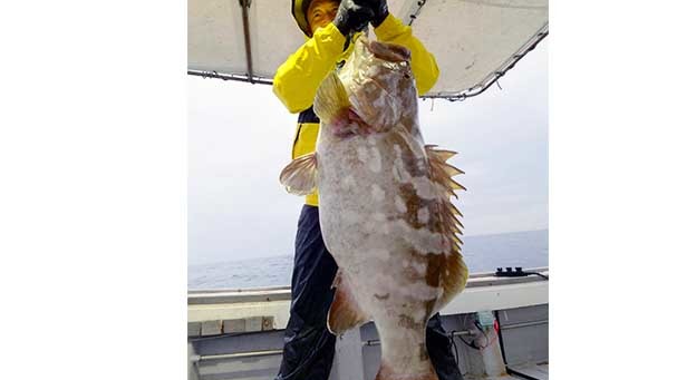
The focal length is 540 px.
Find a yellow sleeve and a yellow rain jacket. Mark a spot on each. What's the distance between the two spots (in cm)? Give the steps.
Yellow sleeve: pixel (308, 68), depth ~ 183.0 cm
Yellow rain jacket: pixel (324, 61), depth ~ 178.9 cm
Difference across the image ~ 5.8 cm
Depth difference = 183.0 - 178.9 = 4.1 cm
Total distance = sqrt(difference across the image**2 + depth difference**2) = sqrt(5.8**2 + 4.1**2) = 7.1 cm
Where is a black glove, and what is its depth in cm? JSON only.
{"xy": [373, 0], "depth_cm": 159.4}
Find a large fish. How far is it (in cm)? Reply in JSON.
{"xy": [384, 208], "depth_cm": 156.5}
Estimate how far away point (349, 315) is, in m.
1.506
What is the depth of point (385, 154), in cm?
162.6
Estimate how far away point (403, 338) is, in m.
1.488
